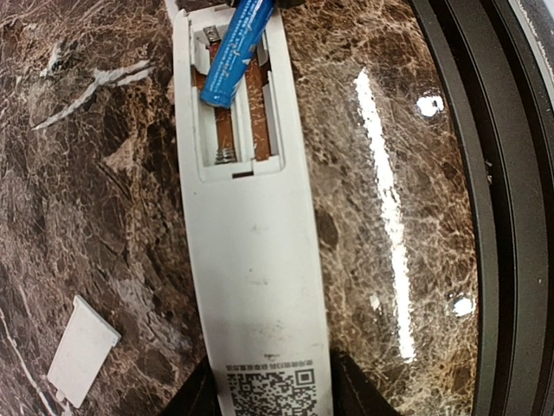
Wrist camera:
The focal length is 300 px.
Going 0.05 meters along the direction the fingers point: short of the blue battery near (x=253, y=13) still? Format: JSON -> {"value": false}
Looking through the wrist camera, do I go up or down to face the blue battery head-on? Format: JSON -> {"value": "up"}
